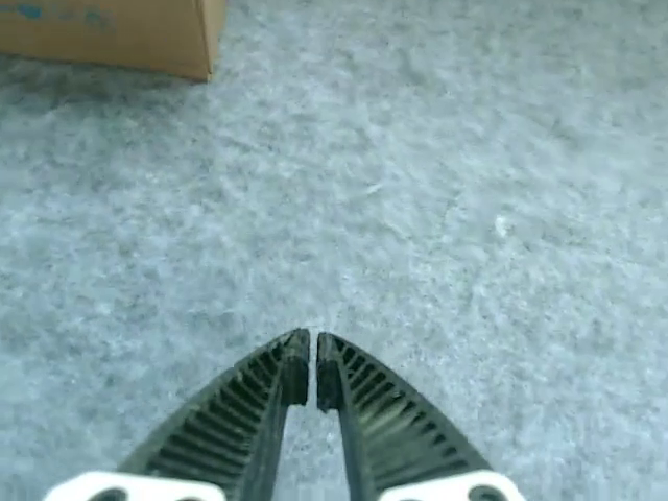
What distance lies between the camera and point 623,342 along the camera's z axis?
17.7 centimetres

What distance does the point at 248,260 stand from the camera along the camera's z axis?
6.62 inches

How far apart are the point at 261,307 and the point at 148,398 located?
4.4cm

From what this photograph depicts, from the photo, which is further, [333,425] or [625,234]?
[625,234]

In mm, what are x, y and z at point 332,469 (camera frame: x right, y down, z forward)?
(-4, 68, 146)

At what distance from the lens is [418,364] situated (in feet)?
0.533

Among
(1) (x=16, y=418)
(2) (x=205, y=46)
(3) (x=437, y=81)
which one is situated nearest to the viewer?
(1) (x=16, y=418)

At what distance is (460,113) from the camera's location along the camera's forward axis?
0.208 meters

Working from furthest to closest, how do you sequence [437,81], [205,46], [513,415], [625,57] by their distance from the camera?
[625,57]
[437,81]
[205,46]
[513,415]

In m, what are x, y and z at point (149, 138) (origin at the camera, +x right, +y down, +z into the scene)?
(-0.076, -0.043, 0.182)

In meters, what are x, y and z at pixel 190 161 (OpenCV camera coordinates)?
(-0.059, -0.034, 0.180)

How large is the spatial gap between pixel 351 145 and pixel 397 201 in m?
0.031

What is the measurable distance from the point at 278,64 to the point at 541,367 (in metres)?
0.162

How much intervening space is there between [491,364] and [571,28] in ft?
0.599

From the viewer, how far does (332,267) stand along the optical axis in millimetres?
171

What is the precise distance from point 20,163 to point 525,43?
226 millimetres

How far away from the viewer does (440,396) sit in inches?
6.30

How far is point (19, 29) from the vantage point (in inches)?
6.88

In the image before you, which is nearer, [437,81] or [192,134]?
[192,134]

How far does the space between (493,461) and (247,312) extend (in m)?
0.095

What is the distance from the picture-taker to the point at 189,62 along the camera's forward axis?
18.9 centimetres

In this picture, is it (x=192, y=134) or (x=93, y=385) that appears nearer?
(x=93, y=385)

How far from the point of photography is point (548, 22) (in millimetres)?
240
